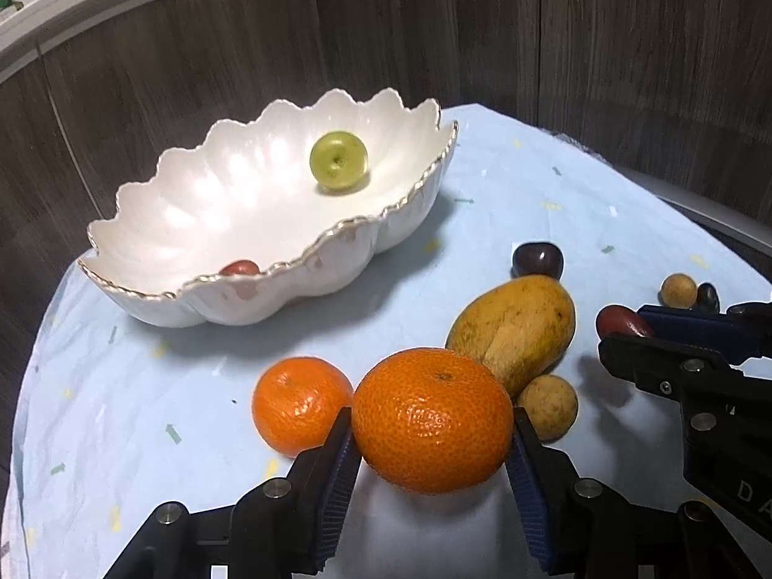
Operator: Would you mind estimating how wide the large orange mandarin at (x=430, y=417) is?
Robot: Somewhere near 4.4 cm.
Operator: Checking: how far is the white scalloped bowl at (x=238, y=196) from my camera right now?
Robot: 31.0 cm or so.
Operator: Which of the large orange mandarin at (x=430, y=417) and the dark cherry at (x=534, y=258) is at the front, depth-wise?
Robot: I'd say the large orange mandarin.
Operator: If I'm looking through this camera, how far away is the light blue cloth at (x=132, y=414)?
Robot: That's 16.7 cm.
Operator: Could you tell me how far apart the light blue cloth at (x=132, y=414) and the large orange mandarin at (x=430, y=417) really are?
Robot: Straight line: 19.4 cm.
